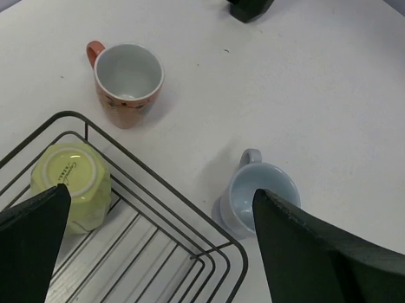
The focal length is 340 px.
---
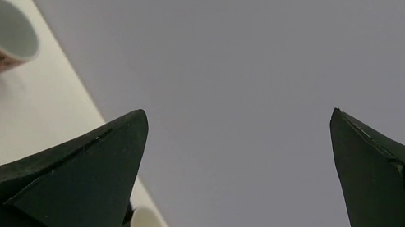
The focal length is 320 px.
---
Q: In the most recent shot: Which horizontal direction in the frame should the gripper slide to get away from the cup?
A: Right
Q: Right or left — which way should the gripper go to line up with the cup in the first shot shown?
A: Left
